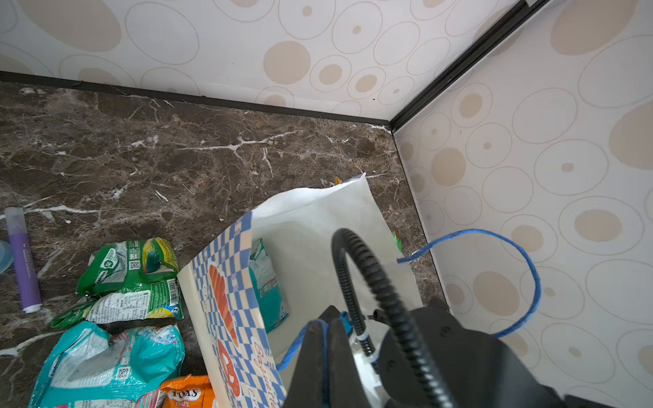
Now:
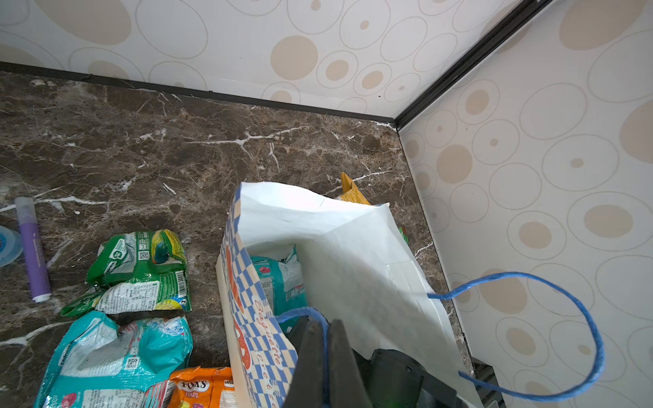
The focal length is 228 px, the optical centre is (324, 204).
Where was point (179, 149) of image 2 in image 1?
[172, 155]
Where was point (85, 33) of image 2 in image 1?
[75, 41]
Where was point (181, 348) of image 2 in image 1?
[173, 356]
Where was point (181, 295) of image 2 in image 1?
[173, 303]
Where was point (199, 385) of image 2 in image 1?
[190, 393]
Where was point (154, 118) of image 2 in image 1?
[145, 125]
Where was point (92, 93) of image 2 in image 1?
[83, 100]
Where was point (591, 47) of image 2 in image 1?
[581, 52]
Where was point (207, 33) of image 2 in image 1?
[198, 39]
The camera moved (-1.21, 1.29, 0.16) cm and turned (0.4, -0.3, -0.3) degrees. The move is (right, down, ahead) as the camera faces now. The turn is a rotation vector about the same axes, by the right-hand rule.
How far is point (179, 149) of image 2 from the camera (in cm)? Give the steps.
Match in image 1: (172, 155)
Lens distortion: small
Without the rotation = (172, 155) rotated by (-0.4, 0.3, 0.3) degrees = (174, 156)
Parallax in y = 156 - 149 = 7 px, too small to triangulate
Depth ≈ 42.8 cm
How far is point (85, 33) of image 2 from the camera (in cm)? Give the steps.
Match in image 1: (75, 41)
Lens distortion: small, but non-square pixels can throw off triangulation
Depth ≈ 36.5 cm
